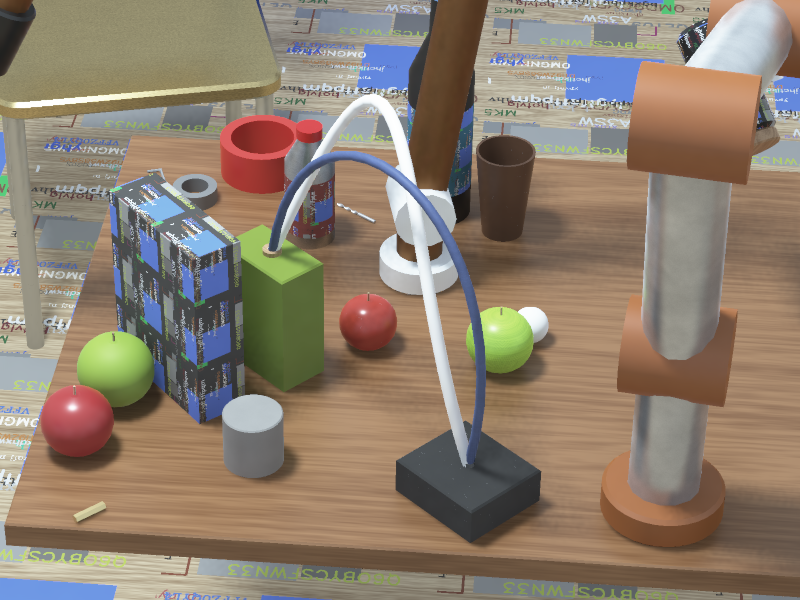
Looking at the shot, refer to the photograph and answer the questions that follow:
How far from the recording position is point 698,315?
217.0 centimetres

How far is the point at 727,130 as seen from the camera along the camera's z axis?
6.465ft

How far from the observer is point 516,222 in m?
2.747

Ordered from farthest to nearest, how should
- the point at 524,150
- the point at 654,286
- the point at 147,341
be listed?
the point at 524,150
the point at 147,341
the point at 654,286

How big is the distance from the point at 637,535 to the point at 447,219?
46.8cm

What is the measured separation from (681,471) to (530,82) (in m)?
2.304

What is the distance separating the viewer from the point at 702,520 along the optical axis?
2.320 m

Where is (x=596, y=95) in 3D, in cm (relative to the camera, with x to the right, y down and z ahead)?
(37.2, -38.7, 450.0)

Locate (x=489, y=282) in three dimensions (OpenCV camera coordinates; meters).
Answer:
(0.101, -0.020, 2.694)

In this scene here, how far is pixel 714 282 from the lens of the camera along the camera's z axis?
214.7 cm

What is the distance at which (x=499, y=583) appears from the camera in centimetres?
339.2

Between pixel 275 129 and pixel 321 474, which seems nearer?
pixel 321 474

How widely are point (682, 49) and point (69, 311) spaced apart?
1.647 metres

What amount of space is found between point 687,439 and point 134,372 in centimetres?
58.0

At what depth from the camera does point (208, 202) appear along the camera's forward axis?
2803 mm

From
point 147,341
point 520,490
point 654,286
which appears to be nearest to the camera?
point 654,286

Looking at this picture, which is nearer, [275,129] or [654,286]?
[654,286]

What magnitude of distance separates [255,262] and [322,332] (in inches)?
4.45

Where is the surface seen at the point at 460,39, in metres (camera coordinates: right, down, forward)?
(0.064, -0.274, 2.502)

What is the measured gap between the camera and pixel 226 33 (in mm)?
3739

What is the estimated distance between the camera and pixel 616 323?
2633mm

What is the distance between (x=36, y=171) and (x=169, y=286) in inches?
74.60
